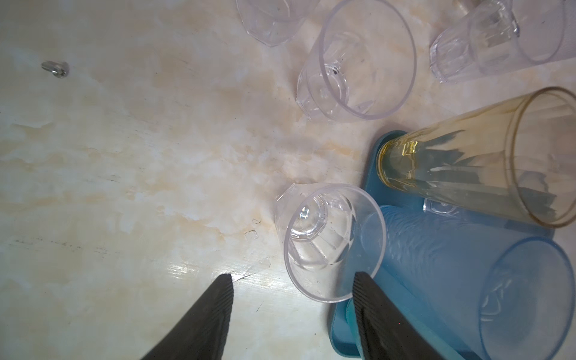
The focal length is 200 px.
Question: distance camera the surface at (151, 98)
[centimetres]
Answer: About 18.8 cm from the camera.

Question: Are the camera and the surface at (253, 92) separated by more than 35 cm? Reply YES or NO.
Answer: NO

Question: Depth reading at the surface at (293, 98), in centimetres?
Answer: Approximately 22.3 cm.

Question: Can you tell how far the surface at (286, 300) is from the camera, in centimetres?
Answer: I'd say 23.5 cm.

Question: Tell me how far into the scene the surface at (244, 174) sits, measured from the camera. [centimetres]
Answer: The camera is 21.4 cm from the surface at (244, 174).

Question: How far does the surface at (232, 79) lie from the point of view of this shot, in centimetres?
Answer: Estimated at 20.6 cm.

Question: Range to the surface at (104, 100), in centimetres?
Answer: Close to 17.9 cm.

